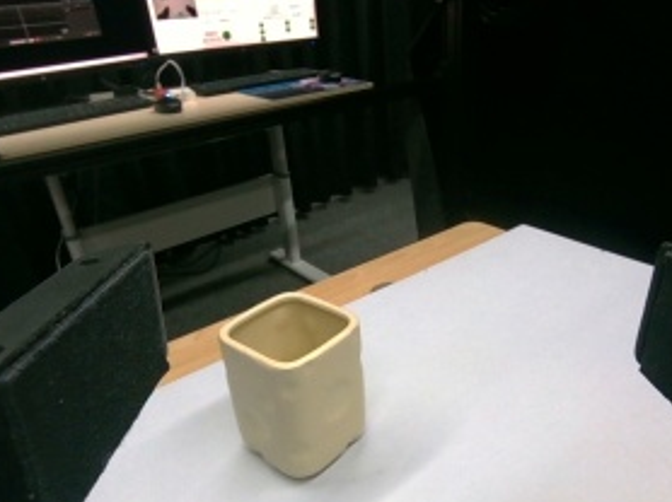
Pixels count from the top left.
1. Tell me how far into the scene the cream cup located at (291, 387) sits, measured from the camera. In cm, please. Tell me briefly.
The cream cup located at (291, 387) sits 33.7 centimeters from the camera.
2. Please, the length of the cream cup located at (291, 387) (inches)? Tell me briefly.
The physical length of the cream cup located at (291, 387) comes to roughly 5.4 inches.
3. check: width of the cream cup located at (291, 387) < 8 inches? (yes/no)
Yes.
